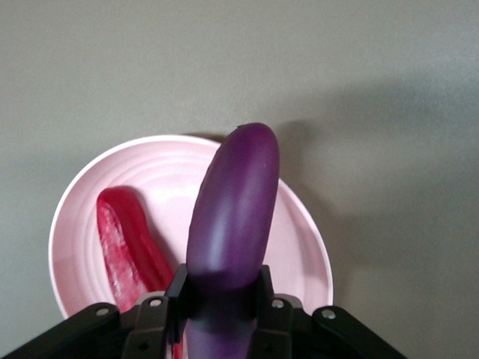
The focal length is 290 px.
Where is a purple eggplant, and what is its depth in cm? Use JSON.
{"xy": [233, 217], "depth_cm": 12.2}
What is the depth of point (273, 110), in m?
0.184
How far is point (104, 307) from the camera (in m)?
0.111
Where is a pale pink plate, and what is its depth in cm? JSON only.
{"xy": [299, 247], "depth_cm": 18.9}
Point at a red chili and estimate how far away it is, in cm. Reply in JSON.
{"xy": [131, 247], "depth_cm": 18.6}
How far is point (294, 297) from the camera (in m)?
0.126
